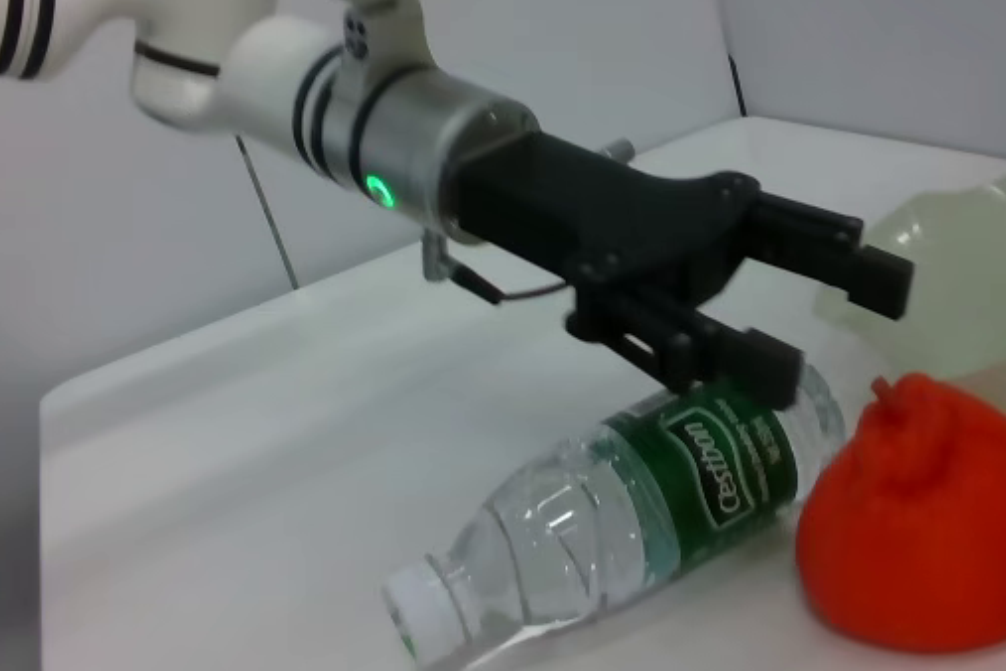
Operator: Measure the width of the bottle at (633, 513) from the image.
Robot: My estimate is 2.3 in.
